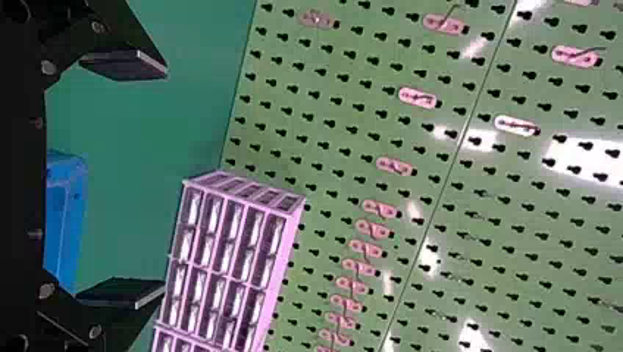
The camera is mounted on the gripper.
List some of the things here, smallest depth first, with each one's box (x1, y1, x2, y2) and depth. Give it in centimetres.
blue plastic box: [44, 151, 87, 295]; 22.3 cm
pink pegboard hook: [551, 45, 605, 69]; 58.7 cm
pink drawer organizer: [153, 172, 304, 352]; 60.3 cm
pink pegboard hook: [423, 15, 466, 35]; 61.8 cm
pink pegboard hook: [494, 114, 541, 136]; 63.3 cm
pink pegboard hook: [398, 87, 438, 110]; 64.8 cm
pink pegboard hook: [298, 9, 335, 29]; 65.5 cm
green metal pegboard: [223, 0, 623, 352]; 66.7 cm
pink pegboard hook: [376, 157, 414, 176]; 68.0 cm
pink pegboard hook: [361, 199, 398, 219]; 70.1 cm
pink pegboard hook: [356, 219, 391, 241]; 71.2 cm
pink pegboard hook: [350, 239, 383, 258]; 72.2 cm
pink pegboard hook: [342, 258, 376, 276]; 73.3 cm
pink pegboard hook: [336, 277, 369, 295]; 74.6 cm
pink pegboard hook: [329, 295, 363, 312]; 75.9 cm
pink pegboard hook: [326, 312, 357, 330]; 76.8 cm
pink pegboard hook: [319, 329, 351, 346]; 77.9 cm

